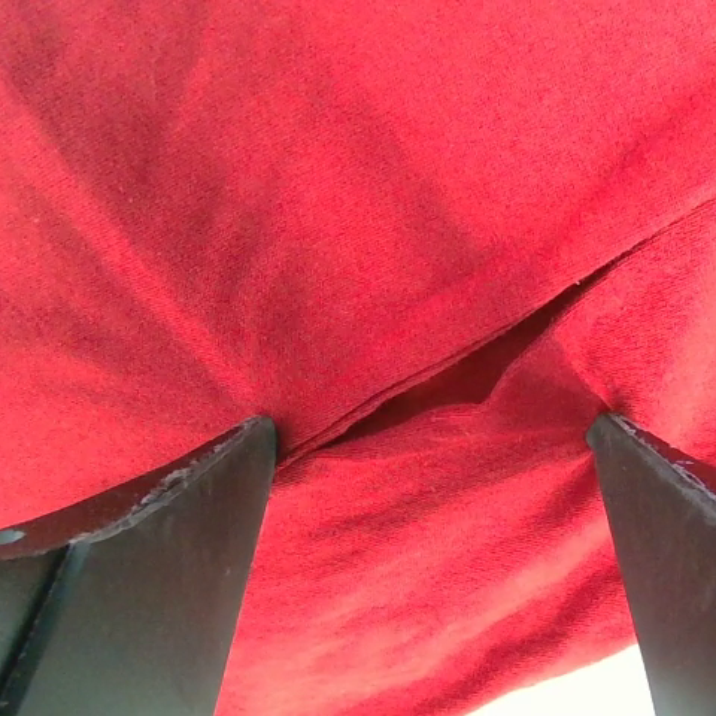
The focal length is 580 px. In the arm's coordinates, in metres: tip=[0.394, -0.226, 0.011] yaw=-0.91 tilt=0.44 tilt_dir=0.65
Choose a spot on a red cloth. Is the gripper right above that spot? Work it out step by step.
Red cloth: pixel (302, 212)
Where the gripper would land: (438, 423)
Error right in the picture ≈ -0.027 m
Error up in the picture ≈ 0.055 m
Picture right, in the arm's axes = (cos(yaw), sin(yaw)) = (cos(-0.91), sin(-0.91)) = (0.614, -0.790)
Picture up, in the arm's axes = (-sin(yaw), cos(yaw)) = (0.790, 0.614)
Move = error right × picture right + error up × picture up = -0.027 × (0.614, -0.790) + 0.055 × (0.790, 0.614) = (0.027, 0.055) m
New position = tip + move = (0.394, -0.226) + (0.027, 0.055) = (0.421, -0.171) m
Distance to move = √(0.027² + 0.055²) = 0.061 m
Lined up (within 0.02 m)? 0.061 ≥ 0.02, so no
